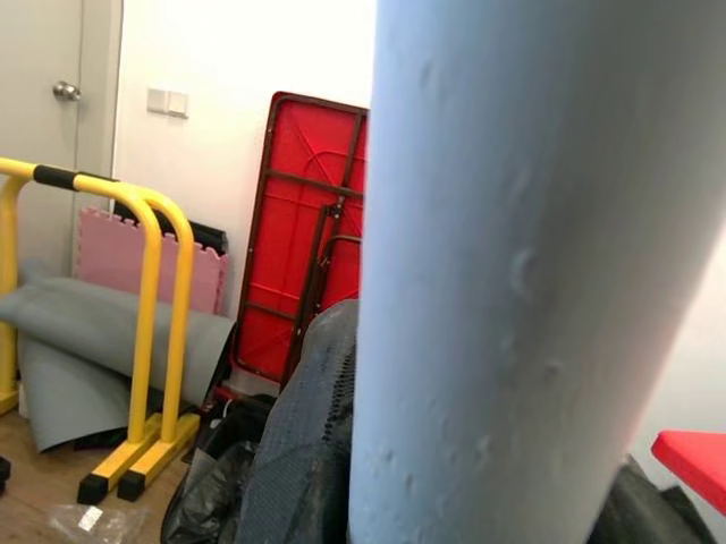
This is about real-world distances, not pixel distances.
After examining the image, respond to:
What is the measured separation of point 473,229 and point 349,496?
43 mm

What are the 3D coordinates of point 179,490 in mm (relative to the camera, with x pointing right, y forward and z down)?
(-355, 891, 436)

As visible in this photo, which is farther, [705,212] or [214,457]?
[214,457]

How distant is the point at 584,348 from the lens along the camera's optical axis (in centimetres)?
4.9

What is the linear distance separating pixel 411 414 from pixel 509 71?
0.04 meters

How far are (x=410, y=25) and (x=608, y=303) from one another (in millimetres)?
35

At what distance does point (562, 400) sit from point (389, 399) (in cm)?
2.0

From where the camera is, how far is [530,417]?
0.05 m

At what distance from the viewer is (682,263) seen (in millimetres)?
46

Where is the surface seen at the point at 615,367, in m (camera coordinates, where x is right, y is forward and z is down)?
(0.028, 0.051, 0.011)

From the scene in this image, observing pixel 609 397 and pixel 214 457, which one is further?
pixel 214 457

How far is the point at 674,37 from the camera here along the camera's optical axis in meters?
0.04

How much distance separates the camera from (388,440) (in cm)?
5.8

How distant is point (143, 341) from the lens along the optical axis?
109.0 centimetres

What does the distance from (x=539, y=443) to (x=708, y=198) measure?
0.03 m

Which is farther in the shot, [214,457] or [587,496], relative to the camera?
[214,457]

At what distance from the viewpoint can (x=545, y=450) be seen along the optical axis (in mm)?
53

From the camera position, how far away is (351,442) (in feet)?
0.22

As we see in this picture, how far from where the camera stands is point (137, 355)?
109.6cm

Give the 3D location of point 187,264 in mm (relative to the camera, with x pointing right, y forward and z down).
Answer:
(-409, 1076, -4)

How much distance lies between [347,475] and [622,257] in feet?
0.15
